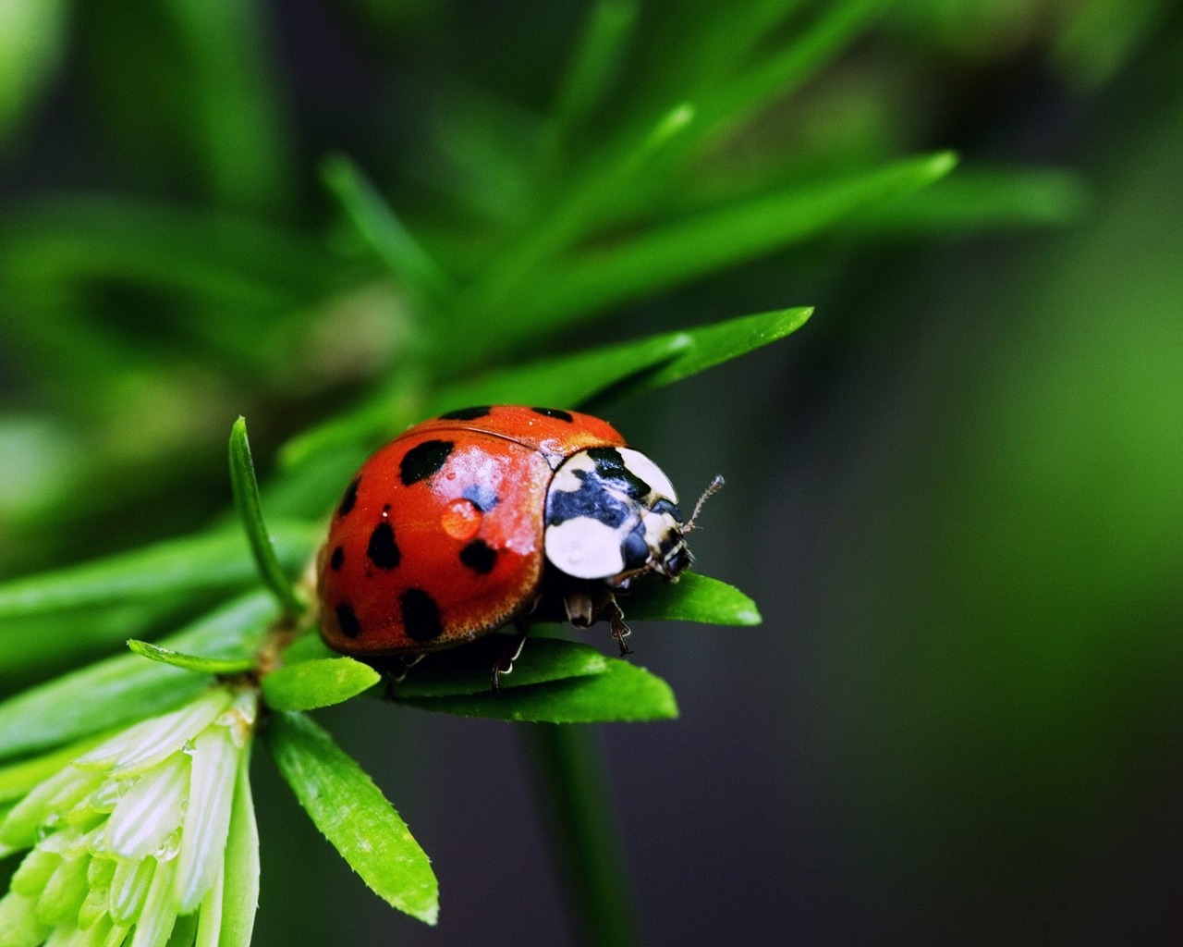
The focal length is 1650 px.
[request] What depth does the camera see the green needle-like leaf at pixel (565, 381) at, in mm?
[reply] 32 millimetres or so.
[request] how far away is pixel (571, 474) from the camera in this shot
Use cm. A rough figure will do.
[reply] The depth is 3 centimetres.
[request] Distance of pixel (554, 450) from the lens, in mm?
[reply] About 31 millimetres from the camera.
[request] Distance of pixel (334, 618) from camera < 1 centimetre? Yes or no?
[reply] no
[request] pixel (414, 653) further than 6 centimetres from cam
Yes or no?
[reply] no
